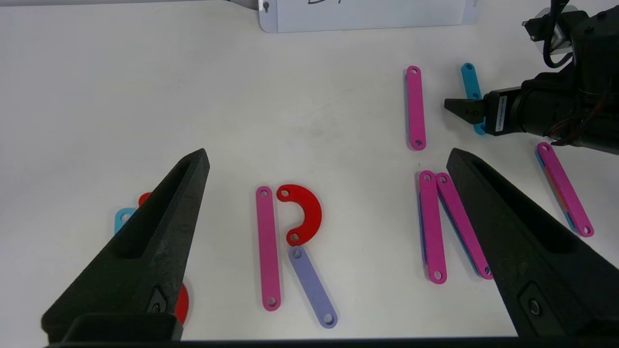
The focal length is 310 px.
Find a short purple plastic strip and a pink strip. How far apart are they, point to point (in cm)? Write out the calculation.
Short purple plastic strip: pixel (300, 260), depth ≈ 32.6 cm
Pink strip: pixel (267, 242), depth ≈ 32.8 cm
Offset in the image plane ≈ 3.9 cm
Depth offset = 32.8 − 32.6 = 0.2 cm
Straight-line distance = √(offset in the image plane² + depth offset²) = √(3.9² + 0.2²) = 3.9 cm
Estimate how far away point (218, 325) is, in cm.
29.8
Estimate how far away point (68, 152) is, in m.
0.34
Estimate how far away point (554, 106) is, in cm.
31.2
